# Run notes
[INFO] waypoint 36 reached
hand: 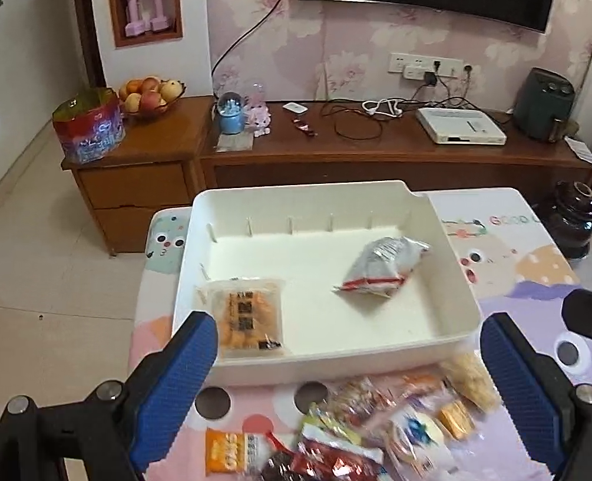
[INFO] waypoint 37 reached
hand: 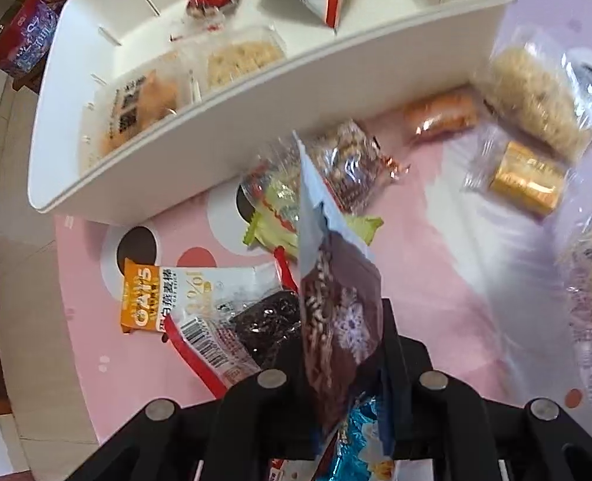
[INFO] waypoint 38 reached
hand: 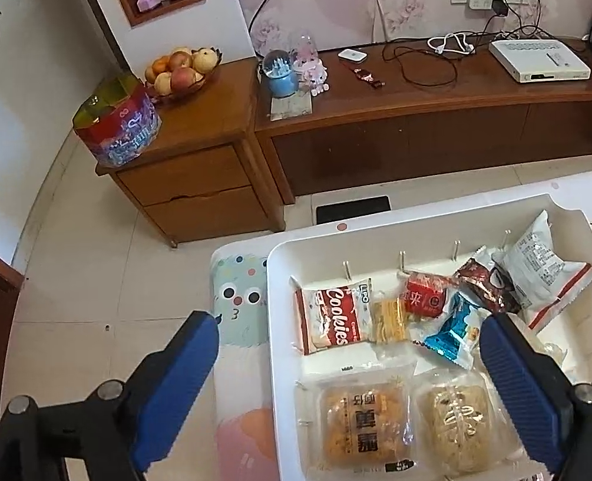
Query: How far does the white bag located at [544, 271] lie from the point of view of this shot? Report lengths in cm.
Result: ~27.6 cm
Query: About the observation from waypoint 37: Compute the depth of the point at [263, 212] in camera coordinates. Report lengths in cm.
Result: ~20.0 cm
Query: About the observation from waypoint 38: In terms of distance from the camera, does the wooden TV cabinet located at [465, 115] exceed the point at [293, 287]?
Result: yes
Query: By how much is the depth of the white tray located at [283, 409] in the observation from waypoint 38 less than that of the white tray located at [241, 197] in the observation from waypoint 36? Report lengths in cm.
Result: 21.4 cm
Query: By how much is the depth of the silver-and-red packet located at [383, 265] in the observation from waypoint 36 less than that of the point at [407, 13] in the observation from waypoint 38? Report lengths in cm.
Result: 64.7 cm
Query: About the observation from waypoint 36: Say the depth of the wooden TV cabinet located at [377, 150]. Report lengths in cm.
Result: ~121.9 cm
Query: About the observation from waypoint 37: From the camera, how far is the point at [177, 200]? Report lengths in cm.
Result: ~24.5 cm
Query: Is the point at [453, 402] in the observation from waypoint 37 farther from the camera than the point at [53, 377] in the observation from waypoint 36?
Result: no
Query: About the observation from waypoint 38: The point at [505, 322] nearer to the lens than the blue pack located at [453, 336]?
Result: yes
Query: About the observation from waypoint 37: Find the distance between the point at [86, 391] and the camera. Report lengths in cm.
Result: ~25.8 cm
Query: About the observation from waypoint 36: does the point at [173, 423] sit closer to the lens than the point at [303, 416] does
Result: yes
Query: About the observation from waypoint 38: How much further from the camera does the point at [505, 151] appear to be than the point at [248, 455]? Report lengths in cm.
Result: ~79.9 cm
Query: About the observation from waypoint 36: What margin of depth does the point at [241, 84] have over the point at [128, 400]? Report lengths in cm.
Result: ~133.5 cm
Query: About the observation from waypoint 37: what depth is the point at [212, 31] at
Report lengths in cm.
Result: ~26.2 cm
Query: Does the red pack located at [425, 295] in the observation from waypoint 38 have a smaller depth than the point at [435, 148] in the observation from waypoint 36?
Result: yes
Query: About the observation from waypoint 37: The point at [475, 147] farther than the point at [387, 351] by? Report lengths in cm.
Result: ~10.7 cm
